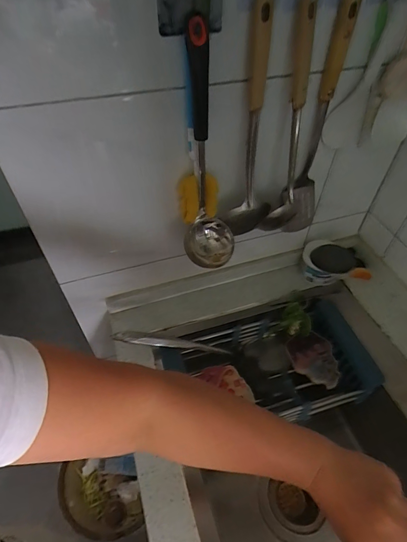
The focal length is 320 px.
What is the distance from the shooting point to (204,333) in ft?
2.137

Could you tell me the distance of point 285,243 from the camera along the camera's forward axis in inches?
28.02

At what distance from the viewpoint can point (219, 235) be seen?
531 millimetres

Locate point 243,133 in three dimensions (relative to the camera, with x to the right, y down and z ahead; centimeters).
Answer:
(5.8, -20.1, 47.4)

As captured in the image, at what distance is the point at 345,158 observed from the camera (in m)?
0.590

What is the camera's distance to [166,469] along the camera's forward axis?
484 millimetres

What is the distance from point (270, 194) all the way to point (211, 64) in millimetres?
255

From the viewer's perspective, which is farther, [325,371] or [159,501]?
[325,371]

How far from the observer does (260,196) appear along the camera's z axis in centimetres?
58.4

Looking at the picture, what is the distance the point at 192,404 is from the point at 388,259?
24.68 inches

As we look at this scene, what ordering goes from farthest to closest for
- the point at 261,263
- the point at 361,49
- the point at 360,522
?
the point at 261,263 → the point at 361,49 → the point at 360,522

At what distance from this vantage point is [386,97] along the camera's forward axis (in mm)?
493

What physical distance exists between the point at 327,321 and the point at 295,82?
1.551 feet

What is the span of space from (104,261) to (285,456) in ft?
1.396

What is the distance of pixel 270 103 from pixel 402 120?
0.263 m

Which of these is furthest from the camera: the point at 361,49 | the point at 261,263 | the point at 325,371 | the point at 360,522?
the point at 261,263

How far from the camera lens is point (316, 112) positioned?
48.8cm

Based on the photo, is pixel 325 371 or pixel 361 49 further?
pixel 325 371

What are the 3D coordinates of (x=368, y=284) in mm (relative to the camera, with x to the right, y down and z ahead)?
(371, 30, 726)

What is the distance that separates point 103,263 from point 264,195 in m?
0.317

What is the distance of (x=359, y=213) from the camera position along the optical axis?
0.725 m

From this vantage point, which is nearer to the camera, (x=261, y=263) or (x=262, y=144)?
(x=262, y=144)

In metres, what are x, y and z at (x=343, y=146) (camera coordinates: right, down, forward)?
(0.245, -0.218, 0.568)
